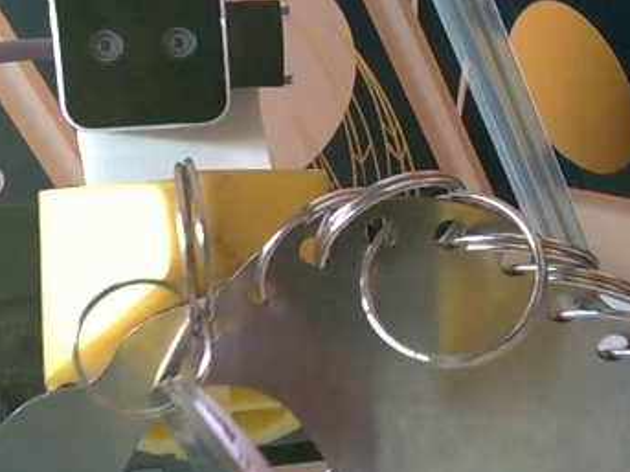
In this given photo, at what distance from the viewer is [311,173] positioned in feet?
0.397

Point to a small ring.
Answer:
(131, 355)

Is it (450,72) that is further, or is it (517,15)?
(450,72)

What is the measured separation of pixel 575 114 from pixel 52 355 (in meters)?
0.684

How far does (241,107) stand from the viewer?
7.68 inches

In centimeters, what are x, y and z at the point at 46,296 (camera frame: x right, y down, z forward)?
(-4.2, 1.0, 11.3)

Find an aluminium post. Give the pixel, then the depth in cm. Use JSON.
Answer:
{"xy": [476, 63], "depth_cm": 76.2}

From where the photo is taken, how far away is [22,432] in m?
0.120

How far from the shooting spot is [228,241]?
0.332ft

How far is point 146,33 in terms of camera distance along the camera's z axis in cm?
18.1

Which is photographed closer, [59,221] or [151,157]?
[59,221]

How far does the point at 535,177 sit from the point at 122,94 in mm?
681

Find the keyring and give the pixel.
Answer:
(535,303)

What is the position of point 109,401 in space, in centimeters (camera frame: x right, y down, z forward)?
(-3.3, 2.6, 11.4)

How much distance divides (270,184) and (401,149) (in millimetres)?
672

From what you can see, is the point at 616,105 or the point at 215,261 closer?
the point at 215,261

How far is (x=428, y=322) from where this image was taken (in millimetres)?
108

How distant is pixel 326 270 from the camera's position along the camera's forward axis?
10.7 centimetres

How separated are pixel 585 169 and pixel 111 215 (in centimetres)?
71.5

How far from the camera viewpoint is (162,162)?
0.629 ft
